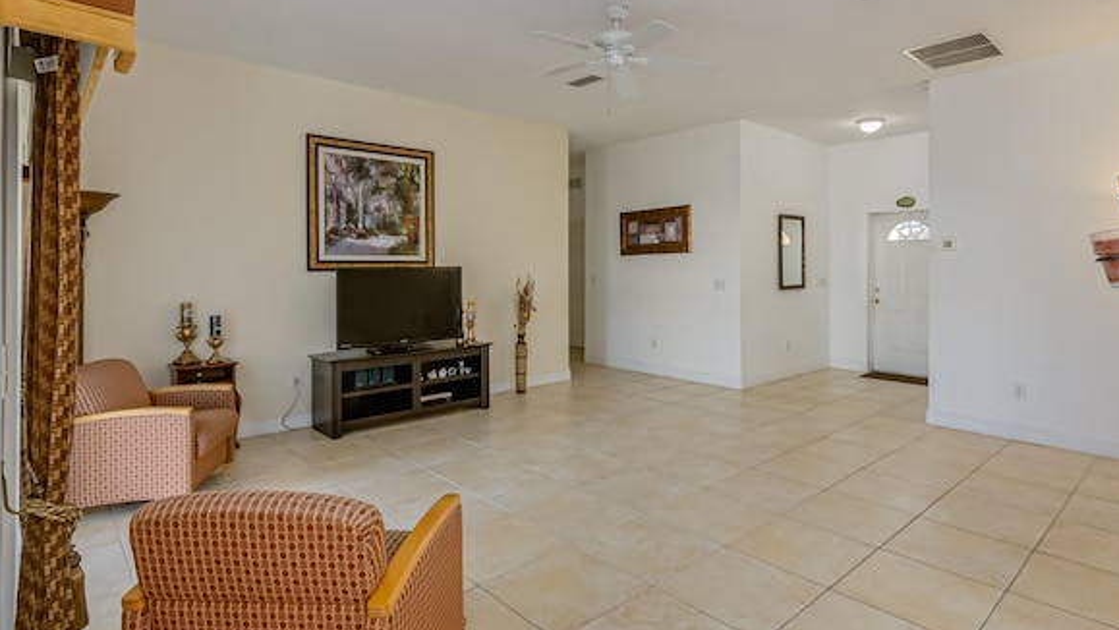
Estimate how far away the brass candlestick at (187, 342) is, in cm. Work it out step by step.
Edge pixels: (184, 323), (187, 365)
Real span ≈ 29.6 cm
Span in pixels = √((187 − 184)² + (365 − 323)²) = 42 px
Focal length ≈ 610 px
Distance = focal length × real span ÷ span in pixels = 610 × 29.6 ÷ 42 = 429.9 cm
